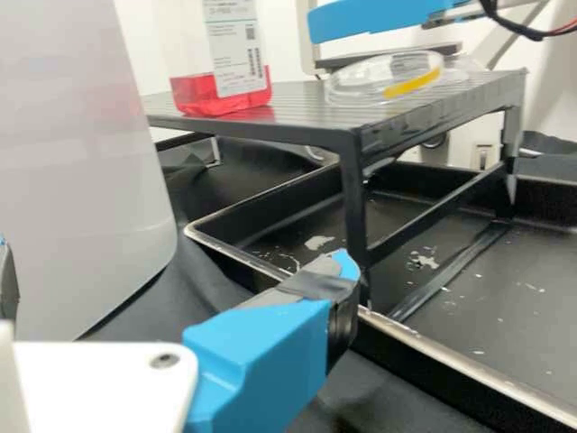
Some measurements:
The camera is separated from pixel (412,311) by 296 mm.
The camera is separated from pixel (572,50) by 570 mm.
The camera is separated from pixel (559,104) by 602 mm.
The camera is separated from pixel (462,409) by 204 mm.
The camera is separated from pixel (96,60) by 298 mm.
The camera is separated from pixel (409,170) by 478 mm.
